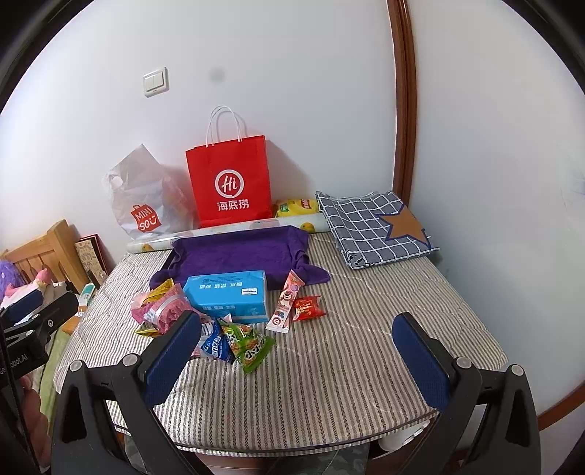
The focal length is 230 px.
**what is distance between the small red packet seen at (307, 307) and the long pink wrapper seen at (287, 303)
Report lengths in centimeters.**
3.6 cm.

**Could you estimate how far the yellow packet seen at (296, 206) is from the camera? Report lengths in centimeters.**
69.7 cm.

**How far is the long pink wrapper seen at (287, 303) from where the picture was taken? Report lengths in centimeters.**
38.1 cm.

